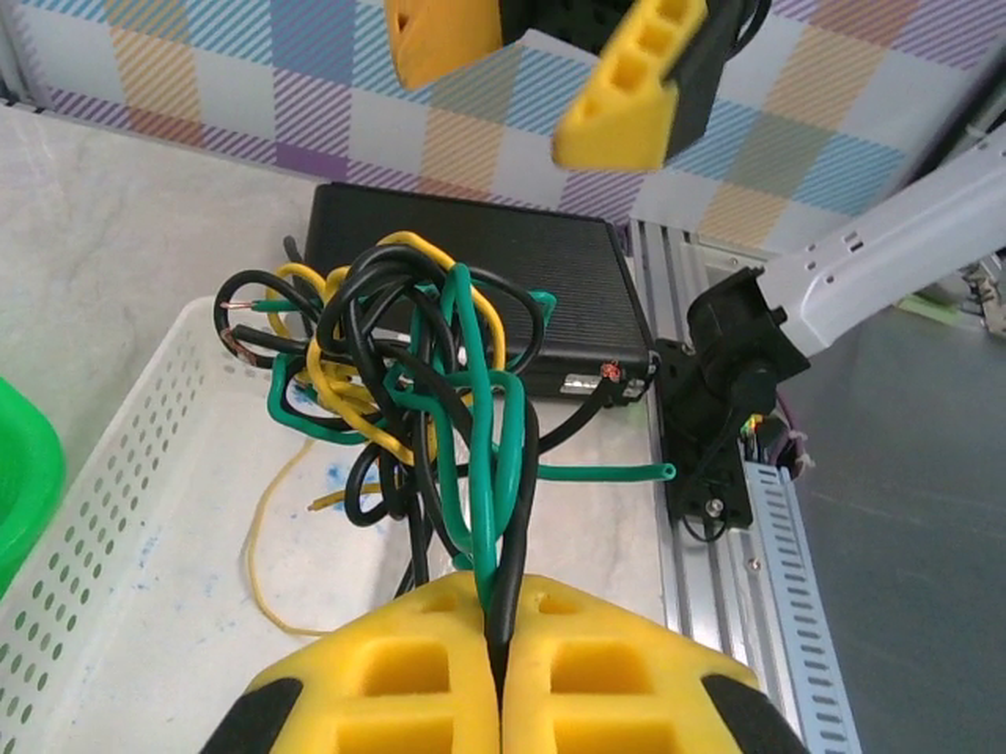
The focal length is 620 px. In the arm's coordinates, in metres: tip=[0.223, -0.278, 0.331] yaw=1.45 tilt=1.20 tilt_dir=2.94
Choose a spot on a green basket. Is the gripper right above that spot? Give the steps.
Green basket: pixel (33, 467)
Going straight down, the gripper lands at: (499, 612)
Error right in the image ~ -0.200 m
Error up in the image ~ 0.143 m
Image right, in the arm's axes = (cos(yaw), sin(yaw)) = (cos(1.45), sin(1.45)) = (0.121, 0.993)
Image up, in the arm's axes = (-sin(yaw), cos(yaw)) = (-0.993, 0.121)
Move = error right * image right + error up * image up = -0.200 * (0.121, 0.993) + 0.143 * (-0.993, 0.121) = (-0.166, -0.181) m
Goal = tip + move = (0.223, -0.278) + (-0.166, -0.181) = (0.057, -0.459) m
Length of the move = sqrt((-0.166)**2 + (-0.181)**2) = 0.246 m
Lined up (within 0.02 m)? 0.246 >= 0.02, so no
